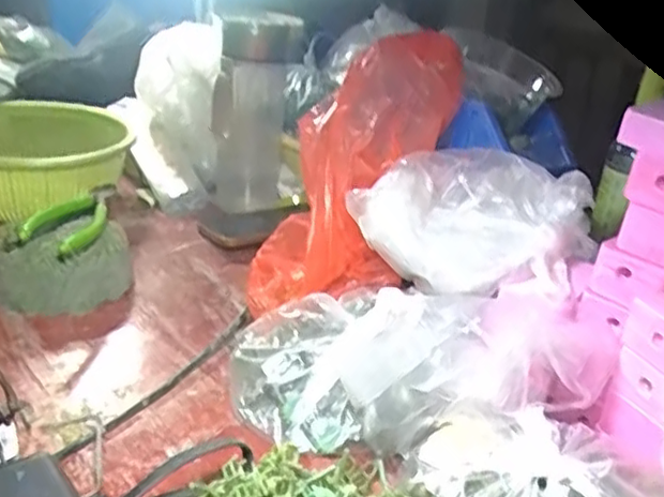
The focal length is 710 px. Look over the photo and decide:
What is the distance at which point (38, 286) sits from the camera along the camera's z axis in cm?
51.9

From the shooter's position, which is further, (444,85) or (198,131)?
(198,131)

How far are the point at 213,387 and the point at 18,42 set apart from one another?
628mm

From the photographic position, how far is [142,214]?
2.455ft

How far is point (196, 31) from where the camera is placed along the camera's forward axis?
33.49 inches

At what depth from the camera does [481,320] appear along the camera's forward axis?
1.277ft

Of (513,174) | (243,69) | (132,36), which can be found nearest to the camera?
(513,174)

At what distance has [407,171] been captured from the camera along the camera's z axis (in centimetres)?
47.7

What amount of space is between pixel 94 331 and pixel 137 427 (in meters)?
0.121

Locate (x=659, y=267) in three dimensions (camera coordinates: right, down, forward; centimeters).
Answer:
(19.2, 1.1, 41.4)

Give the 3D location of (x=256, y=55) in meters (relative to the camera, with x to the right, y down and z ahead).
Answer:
(-0.079, -0.202, 0.739)

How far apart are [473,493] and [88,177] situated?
472 mm

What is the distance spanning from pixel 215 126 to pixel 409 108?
280 mm

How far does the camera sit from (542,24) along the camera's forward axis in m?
1.476

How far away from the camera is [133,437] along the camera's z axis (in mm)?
423

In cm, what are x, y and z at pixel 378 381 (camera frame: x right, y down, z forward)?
(2.4, 7.0, 37.1)

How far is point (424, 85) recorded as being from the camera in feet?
1.716

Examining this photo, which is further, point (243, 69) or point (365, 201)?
point (243, 69)

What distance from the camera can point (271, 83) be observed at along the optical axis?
29.68 inches

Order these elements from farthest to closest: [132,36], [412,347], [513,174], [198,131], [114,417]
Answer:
1. [132,36]
2. [198,131]
3. [513,174]
4. [114,417]
5. [412,347]

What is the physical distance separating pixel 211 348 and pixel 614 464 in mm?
271

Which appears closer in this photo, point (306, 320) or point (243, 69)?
point (306, 320)
